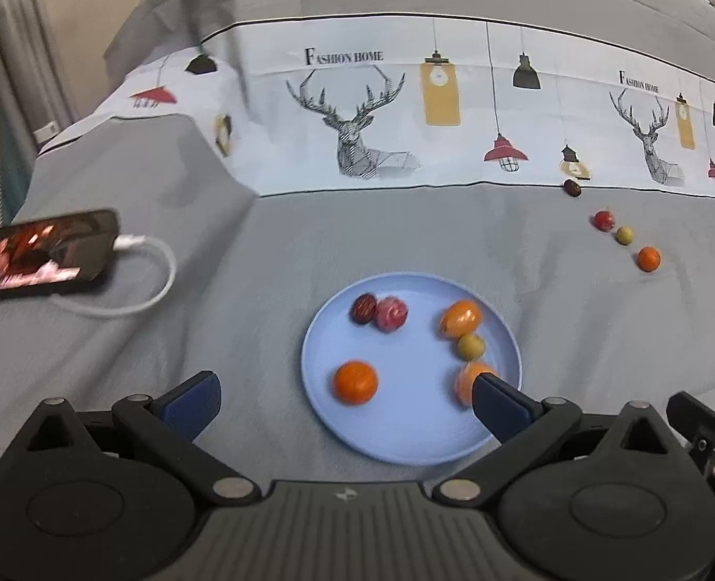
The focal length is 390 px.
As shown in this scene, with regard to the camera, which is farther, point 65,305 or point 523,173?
point 523,173

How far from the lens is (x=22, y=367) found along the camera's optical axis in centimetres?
17.2

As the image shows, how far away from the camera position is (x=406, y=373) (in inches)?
14.03

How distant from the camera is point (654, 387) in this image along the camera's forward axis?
0.33 metres

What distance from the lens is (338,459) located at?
0.29 m

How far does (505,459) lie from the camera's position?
69mm

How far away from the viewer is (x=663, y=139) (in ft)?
1.97

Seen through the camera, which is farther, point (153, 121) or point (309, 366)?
point (153, 121)

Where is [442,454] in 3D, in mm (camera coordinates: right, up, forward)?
(71, -136, 295)

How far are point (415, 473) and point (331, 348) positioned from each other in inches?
5.57

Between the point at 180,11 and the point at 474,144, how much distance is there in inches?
23.63

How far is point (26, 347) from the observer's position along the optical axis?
181 mm

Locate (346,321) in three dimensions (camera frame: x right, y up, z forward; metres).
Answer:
(-0.011, -0.032, 0.390)

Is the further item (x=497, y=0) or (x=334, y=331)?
(x=497, y=0)

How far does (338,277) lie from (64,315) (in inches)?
11.53

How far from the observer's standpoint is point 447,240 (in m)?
0.48

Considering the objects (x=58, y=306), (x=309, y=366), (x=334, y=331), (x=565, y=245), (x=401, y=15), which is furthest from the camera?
(x=401, y=15)

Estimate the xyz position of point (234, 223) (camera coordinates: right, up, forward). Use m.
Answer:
(-0.152, 0.083, 0.456)

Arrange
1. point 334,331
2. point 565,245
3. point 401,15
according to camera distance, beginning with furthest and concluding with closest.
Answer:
point 401,15 → point 565,245 → point 334,331

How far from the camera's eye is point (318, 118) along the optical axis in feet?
1.93

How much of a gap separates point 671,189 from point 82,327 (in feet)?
3.11

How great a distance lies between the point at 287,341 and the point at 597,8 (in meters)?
0.83

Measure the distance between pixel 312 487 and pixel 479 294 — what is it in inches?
15.48
